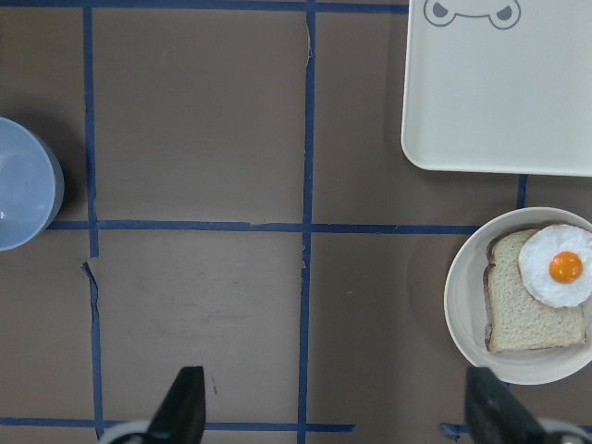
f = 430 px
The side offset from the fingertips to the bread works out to 23.1 cm to the right.
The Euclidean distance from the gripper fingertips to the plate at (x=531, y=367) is 42.4 cm.
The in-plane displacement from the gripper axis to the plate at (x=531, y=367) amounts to 24.9 cm to the right and 14.2 cm down.
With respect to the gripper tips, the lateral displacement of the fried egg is 26.2 cm to the right.
